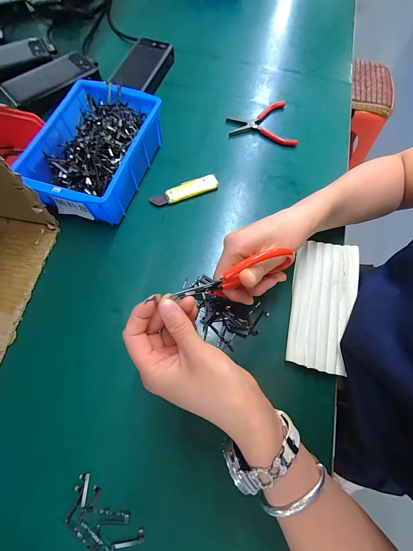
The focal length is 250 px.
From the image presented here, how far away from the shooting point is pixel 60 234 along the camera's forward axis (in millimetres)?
358

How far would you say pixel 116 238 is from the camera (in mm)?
351

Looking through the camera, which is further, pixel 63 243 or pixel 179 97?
pixel 179 97

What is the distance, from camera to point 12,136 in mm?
399

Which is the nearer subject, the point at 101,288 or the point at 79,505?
the point at 79,505

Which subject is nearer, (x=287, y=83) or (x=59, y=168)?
(x=59, y=168)

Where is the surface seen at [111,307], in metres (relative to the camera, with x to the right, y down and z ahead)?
(-0.122, 0.041, 0.319)

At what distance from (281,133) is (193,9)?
48.5 cm

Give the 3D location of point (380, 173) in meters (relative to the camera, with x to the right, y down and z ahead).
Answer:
(0.235, -0.138, 0.326)

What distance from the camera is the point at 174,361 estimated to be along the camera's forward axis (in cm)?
20.6

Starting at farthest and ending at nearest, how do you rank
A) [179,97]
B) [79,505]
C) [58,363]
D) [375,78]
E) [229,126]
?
[375,78], [179,97], [229,126], [58,363], [79,505]

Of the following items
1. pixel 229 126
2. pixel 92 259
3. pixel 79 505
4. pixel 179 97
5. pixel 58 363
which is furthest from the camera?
pixel 179 97

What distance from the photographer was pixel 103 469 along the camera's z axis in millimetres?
256

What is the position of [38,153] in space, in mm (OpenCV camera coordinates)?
(-231, -167, 346)

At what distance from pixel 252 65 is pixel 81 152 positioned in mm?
410

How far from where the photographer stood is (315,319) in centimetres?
30.2

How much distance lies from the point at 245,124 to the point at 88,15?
1.542ft

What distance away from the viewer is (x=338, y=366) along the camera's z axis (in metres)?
0.280

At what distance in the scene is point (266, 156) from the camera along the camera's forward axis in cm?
41.7

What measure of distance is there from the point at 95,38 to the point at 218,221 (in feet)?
1.828

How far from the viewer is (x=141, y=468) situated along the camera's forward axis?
25.6cm

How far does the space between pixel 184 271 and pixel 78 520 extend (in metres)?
0.277
